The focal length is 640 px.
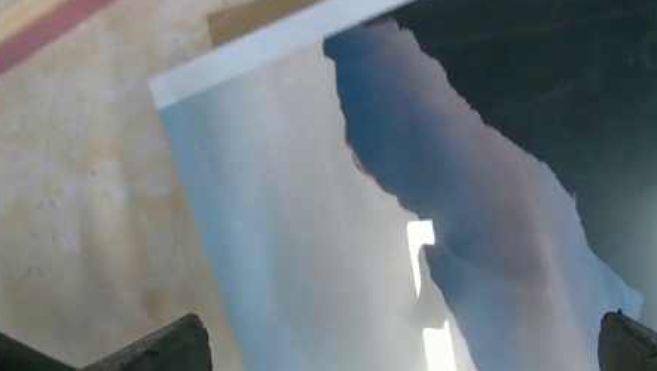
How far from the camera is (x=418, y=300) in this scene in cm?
28.4

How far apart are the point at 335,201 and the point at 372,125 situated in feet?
0.13

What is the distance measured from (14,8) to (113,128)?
0.07m

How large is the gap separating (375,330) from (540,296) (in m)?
0.08

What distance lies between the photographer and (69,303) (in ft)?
1.13

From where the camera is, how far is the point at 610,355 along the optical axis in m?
0.13

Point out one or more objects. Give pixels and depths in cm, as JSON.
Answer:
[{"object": "frame rail", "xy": [43, 18], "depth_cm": 33.5}]

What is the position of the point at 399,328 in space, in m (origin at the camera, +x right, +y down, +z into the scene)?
(0.032, 0.065, 0.286)

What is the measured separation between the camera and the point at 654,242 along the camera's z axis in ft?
0.83

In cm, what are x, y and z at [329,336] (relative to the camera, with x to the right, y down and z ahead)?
(0.1, 7.0, 29.7)

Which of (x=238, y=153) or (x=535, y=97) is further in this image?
(x=238, y=153)

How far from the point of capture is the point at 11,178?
359mm

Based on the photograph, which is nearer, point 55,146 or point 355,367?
point 355,367

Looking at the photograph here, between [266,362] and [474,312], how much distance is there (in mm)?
103

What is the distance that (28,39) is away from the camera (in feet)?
1.13

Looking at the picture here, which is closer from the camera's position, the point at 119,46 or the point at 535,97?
the point at 535,97

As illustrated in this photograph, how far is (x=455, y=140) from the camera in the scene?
0.922 ft

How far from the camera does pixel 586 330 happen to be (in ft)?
0.85
